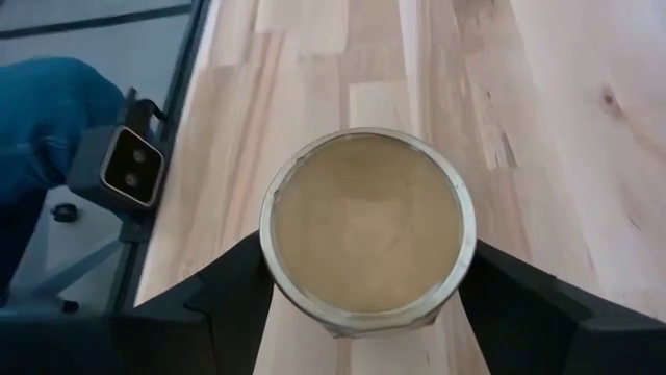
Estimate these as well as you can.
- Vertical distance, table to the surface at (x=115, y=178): 4.4 centimeters.
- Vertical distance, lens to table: 20.2 centimeters.
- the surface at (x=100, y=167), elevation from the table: 5.5 centimeters.
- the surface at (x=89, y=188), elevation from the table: 5.2 centimeters.
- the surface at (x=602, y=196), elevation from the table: 0.0 centimeters.
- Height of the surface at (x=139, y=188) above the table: 2.5 centimeters.
